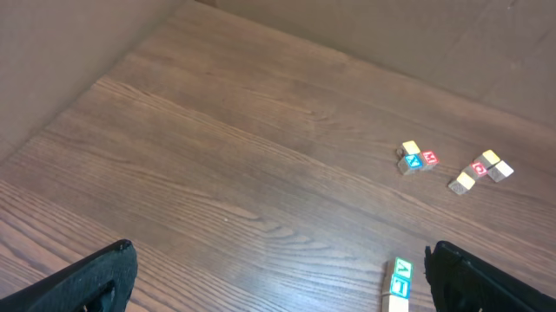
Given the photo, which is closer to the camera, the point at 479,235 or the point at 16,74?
the point at 16,74

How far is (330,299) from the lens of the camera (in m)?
0.449

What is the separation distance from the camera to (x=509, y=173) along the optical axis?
59.5cm

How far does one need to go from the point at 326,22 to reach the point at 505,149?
54.7 centimetres

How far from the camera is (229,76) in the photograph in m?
0.680

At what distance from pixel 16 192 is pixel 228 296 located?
400 millimetres

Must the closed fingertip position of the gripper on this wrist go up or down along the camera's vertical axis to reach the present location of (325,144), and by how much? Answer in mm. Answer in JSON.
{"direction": "up", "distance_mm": 61}

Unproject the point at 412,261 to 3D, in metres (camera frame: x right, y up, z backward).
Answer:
(0.236, -0.186, -0.498)

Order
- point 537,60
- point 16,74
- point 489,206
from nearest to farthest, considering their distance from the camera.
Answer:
point 16,74
point 489,206
point 537,60

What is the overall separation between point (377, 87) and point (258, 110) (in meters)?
0.326

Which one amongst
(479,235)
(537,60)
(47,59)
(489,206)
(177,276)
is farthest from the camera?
(537,60)

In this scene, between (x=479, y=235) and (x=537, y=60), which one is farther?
(x=537, y=60)

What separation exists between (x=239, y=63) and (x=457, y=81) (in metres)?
0.571

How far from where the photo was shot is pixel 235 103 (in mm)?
637

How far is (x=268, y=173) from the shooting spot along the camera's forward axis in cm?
55.4

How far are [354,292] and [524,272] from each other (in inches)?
13.09

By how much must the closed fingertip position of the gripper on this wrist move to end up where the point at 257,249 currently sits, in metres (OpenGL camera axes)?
(-0.036, -0.122, -0.381)

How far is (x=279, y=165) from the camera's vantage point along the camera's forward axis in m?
0.567

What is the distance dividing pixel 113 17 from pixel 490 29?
2.727 feet

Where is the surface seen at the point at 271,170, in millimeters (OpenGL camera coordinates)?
(-15, -27, -559)

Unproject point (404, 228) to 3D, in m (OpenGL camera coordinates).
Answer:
(0.236, -0.135, -0.530)

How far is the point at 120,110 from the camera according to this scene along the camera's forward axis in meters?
0.588

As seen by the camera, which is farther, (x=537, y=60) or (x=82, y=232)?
(x=537, y=60)

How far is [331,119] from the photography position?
651 millimetres

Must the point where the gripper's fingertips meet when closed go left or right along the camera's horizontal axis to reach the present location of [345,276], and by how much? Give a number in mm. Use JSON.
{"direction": "right", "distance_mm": 111}

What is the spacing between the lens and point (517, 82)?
686 millimetres

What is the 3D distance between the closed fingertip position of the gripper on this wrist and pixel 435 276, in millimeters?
49
